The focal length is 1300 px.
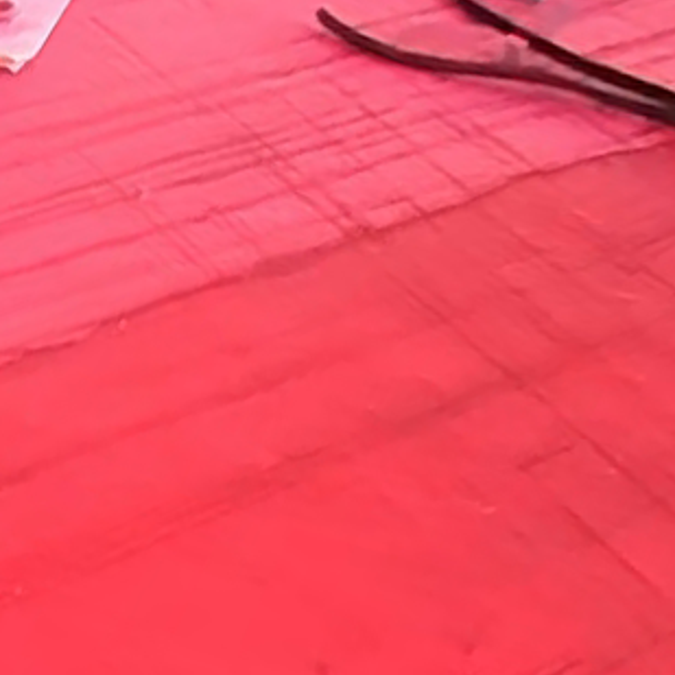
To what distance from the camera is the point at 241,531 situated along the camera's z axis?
0.693 meters

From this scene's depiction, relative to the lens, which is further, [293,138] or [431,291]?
[293,138]

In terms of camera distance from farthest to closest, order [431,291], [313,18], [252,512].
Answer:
1. [313,18]
2. [431,291]
3. [252,512]

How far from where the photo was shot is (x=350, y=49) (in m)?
1.089

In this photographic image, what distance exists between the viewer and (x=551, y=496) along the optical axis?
28.12 inches

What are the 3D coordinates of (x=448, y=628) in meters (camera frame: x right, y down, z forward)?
(0.055, 0.144, 0.645)

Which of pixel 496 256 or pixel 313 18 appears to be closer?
pixel 496 256

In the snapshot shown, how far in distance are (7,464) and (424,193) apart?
37.6 centimetres

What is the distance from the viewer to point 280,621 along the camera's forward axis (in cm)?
64.5

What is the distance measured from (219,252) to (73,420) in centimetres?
18.4

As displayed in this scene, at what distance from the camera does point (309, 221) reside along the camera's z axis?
89.1 centimetres

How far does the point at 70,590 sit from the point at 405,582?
0.558 ft

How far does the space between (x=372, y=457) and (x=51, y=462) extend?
17.9cm

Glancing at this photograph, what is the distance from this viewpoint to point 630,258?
885mm

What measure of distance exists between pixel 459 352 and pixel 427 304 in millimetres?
46

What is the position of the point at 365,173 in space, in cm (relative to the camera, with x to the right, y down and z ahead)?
(2.0, -11.9, 95.8)

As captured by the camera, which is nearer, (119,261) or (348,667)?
(348,667)

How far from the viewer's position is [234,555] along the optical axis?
2.231ft

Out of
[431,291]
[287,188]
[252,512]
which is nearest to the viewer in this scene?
[252,512]

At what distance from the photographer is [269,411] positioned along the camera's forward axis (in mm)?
757

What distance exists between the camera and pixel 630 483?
726 mm

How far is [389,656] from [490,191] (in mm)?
408

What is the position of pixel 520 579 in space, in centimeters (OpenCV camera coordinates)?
(9.4, 12.4, 67.2)
